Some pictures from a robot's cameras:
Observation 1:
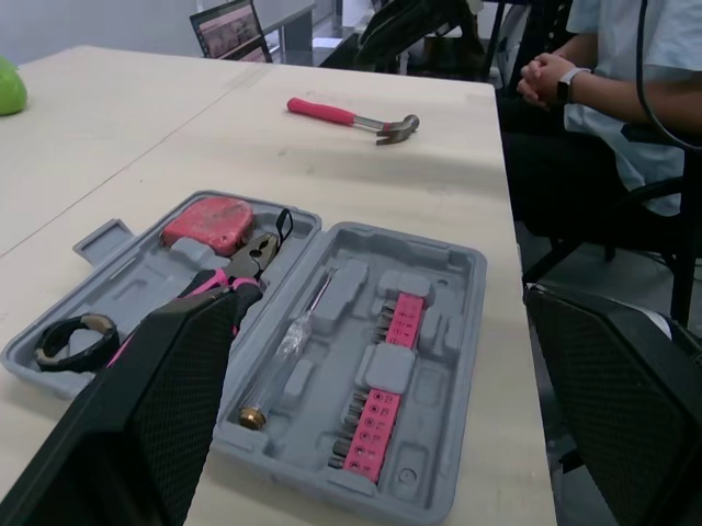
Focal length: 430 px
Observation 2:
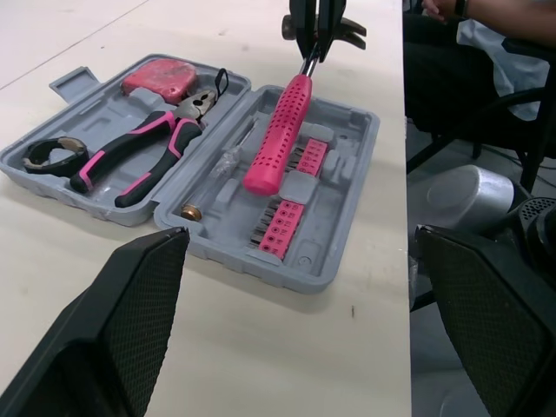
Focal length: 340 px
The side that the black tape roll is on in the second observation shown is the left.
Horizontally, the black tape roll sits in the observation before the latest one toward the left.
